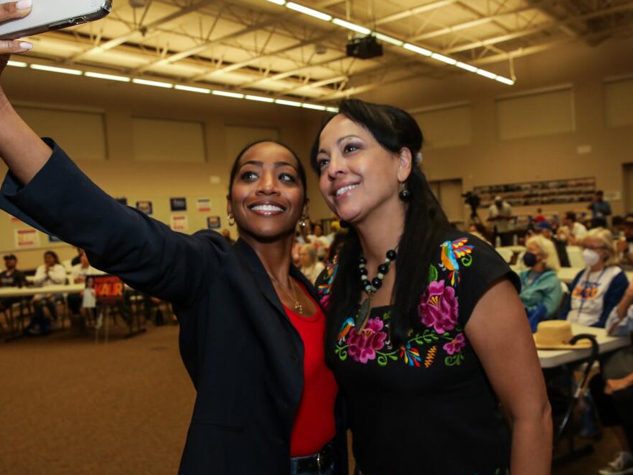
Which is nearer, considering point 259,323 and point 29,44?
point 29,44

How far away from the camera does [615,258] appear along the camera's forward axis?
17.5 ft

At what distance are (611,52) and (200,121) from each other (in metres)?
11.7

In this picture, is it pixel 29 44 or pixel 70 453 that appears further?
pixel 70 453

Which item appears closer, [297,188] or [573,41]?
[297,188]

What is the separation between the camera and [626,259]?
7.47 meters

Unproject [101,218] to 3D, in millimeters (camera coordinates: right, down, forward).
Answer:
(-365, -33, 958)

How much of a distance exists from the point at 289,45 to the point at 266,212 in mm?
13289

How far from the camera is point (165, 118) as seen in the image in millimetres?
16975

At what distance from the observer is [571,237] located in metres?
11.0

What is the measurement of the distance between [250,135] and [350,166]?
18435 mm

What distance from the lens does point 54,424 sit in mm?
4676

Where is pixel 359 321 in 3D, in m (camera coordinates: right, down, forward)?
(0.10, 0.20, 1.38)

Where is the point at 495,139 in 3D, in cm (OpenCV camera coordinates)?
(529, -290, 1728)

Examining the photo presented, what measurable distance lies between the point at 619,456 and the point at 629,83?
14526 millimetres

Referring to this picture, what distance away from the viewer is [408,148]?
4.73ft

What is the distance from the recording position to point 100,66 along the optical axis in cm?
1390

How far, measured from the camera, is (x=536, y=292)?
4.88 metres

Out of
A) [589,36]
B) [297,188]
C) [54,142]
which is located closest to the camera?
[54,142]

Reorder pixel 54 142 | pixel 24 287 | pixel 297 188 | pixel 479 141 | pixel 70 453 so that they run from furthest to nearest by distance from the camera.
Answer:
pixel 479 141 → pixel 24 287 → pixel 70 453 → pixel 297 188 → pixel 54 142

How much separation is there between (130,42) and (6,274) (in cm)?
650

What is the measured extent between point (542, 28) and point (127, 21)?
9.11 m

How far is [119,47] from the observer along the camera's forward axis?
44.0 feet
